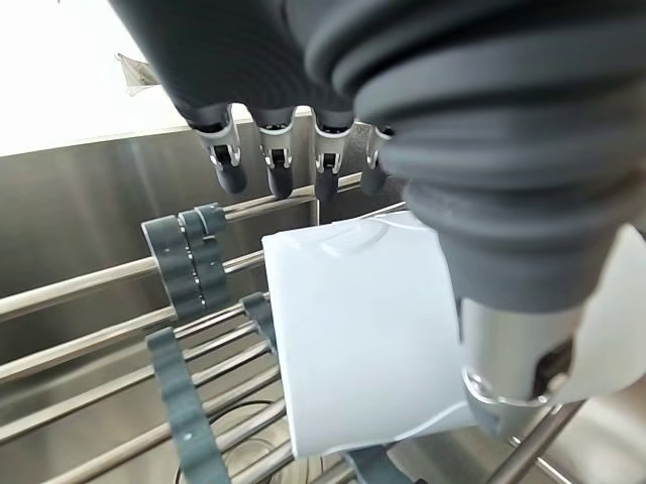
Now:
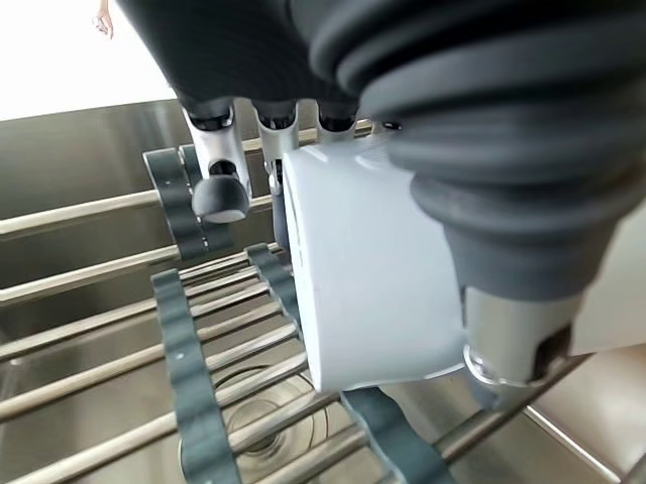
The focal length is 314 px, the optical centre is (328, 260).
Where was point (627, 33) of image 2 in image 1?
on the gripper
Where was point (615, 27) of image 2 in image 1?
on the gripper
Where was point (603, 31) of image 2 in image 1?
on the gripper
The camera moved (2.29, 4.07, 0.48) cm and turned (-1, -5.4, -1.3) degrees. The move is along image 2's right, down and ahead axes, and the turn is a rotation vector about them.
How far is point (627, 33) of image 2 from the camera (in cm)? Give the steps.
Same point in image 1: it moves with the camera, so can't triangulate
Depth: about 3.7 cm
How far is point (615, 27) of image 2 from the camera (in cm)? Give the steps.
Same point in image 1: it moves with the camera, so can't triangulate
Depth: about 3.7 cm
